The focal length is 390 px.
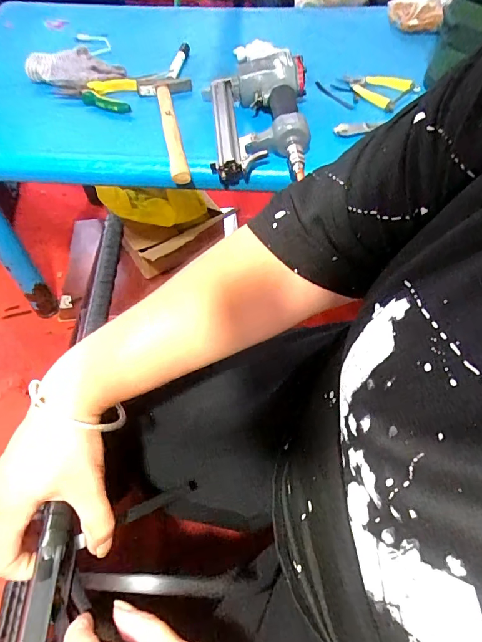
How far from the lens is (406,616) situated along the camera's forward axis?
179 mm

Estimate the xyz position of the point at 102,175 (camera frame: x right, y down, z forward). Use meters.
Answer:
(-0.212, -0.224, 0.598)

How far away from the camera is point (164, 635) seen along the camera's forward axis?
230 mm

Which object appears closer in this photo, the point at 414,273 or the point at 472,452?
the point at 472,452

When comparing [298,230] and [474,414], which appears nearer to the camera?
[474,414]

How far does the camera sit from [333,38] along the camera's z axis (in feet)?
2.781

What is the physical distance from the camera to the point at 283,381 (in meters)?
0.373

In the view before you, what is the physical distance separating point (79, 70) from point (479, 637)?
0.901 meters

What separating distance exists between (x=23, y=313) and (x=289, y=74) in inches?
35.25

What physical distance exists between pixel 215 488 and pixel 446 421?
270 millimetres

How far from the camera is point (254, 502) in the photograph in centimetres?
38.9

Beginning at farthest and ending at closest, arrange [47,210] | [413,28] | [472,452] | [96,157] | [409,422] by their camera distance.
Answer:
[47,210]
[413,28]
[96,157]
[409,422]
[472,452]

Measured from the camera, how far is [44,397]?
10.10 inches

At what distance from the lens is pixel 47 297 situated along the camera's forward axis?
1.015 m

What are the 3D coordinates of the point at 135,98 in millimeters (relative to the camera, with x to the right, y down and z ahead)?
(-187, -395, 689)

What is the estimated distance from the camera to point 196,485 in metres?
0.389

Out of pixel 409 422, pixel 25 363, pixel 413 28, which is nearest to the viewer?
pixel 409 422

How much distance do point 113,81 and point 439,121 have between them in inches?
26.22

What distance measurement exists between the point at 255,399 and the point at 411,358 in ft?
0.647

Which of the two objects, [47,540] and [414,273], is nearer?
[414,273]

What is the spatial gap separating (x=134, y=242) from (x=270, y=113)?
513 millimetres

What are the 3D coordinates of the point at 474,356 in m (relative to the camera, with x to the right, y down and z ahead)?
(0.107, 0.016, 0.179)

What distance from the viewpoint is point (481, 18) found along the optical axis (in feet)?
1.853
